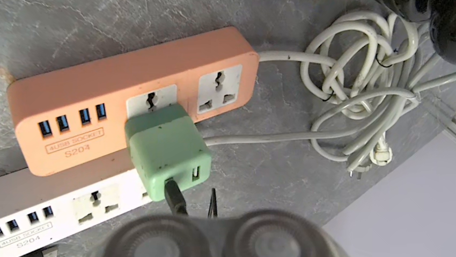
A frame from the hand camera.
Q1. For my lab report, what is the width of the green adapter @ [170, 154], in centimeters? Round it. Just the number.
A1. 4

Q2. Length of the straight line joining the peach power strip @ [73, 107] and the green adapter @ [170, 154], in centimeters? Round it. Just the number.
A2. 6

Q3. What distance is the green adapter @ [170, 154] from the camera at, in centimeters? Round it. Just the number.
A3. 21

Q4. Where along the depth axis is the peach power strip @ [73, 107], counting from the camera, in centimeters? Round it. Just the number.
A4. 20

